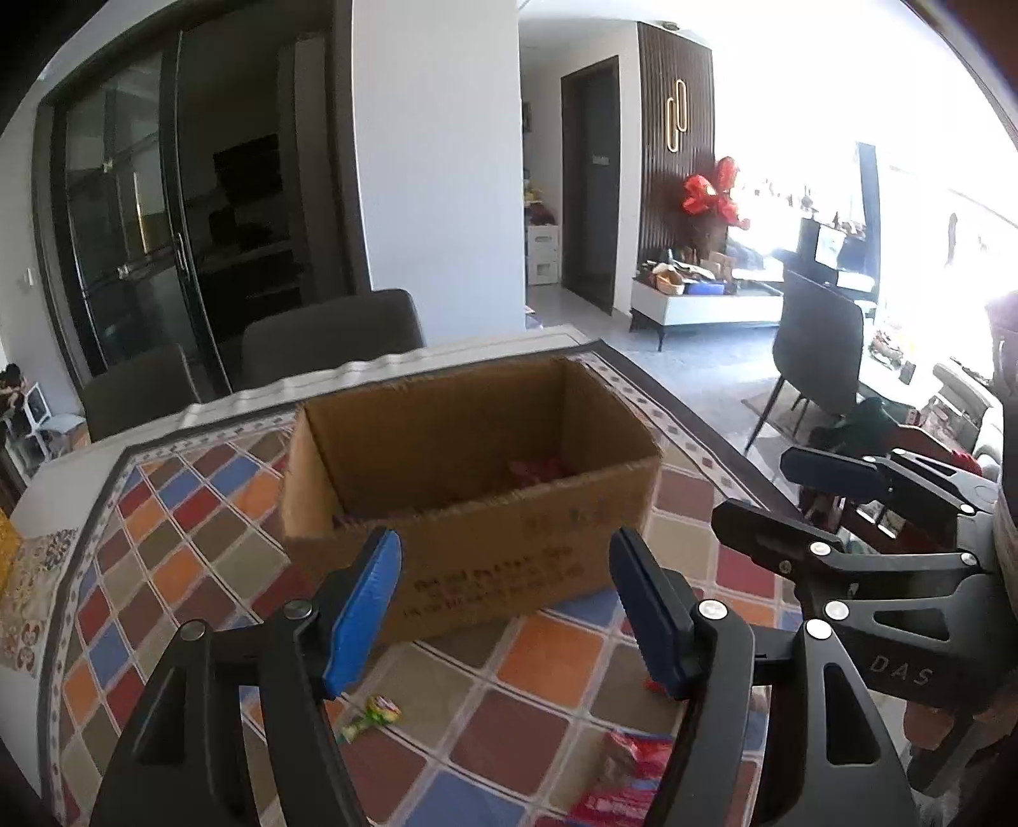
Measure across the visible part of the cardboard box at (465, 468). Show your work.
Real span ~ 19.7 cm
Endpoints: (448, 372), (494, 619)
Span in pixels = sqrt((494 - 448)**2 + (619 - 372)**2) = 251 px
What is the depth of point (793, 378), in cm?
117.9
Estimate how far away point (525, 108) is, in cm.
302.9
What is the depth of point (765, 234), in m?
2.398
